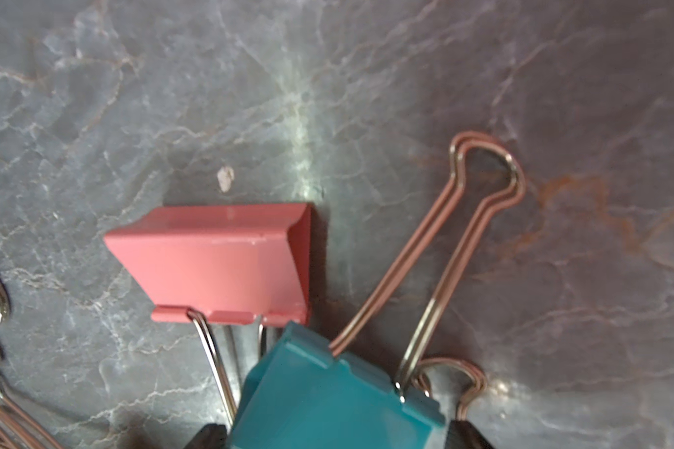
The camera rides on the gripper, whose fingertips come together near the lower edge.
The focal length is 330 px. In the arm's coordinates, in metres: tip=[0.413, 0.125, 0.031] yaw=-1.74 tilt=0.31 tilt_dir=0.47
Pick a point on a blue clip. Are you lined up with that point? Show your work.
Blue clip: pixel (330, 423)
Spot straight below the gripper: (334, 445)
Offset right in the picture: about -0.001 m
Offset up in the picture: about 0.007 m
Picture right, in the arm's axes = (cos(yaw), sin(yaw)) = (cos(-1.74), sin(-1.74)) = (-0.168, -0.986)
Picture up, in the arm's axes = (-sin(yaw), cos(yaw)) = (0.986, -0.168)
Move = offset right * picture right + offset up * picture up = -0.001 * (-0.168, -0.986) + 0.007 * (0.986, -0.168) = (0.007, 0.000) m
New position = tip + move = (0.413, 0.125) + (0.007, 0.000) = (0.420, 0.125) m
Length of the move = sqrt(0.007^2 + 0.000^2) = 0.007 m
Lined up (within 0.02 m)? 0.007 < 0.02, so yes
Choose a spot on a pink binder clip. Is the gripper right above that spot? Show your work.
Pink binder clip: pixel (218, 261)
Spot straight below the gripper: (334, 445)
Offset right in the picture: about -0.034 m
Offset up in the picture: about 0.049 m
Picture right, in the arm's axes = (cos(yaw), sin(yaw)) = (cos(-1.74), sin(-1.74)) = (-0.168, -0.986)
Picture up, in the arm's axes = (-sin(yaw), cos(yaw)) = (0.986, -0.168)
Move = offset right * picture right + offset up * picture up = -0.034 * (-0.168, -0.986) + 0.049 * (0.986, -0.168) = (0.054, 0.025) m
New position = tip + move = (0.413, 0.125) + (0.054, 0.025) = (0.467, 0.150) m
Length of the move = sqrt(0.054^2 + 0.025^2) = 0.060 m
Lined up (within 0.02 m)? 0.060 >= 0.02, so no
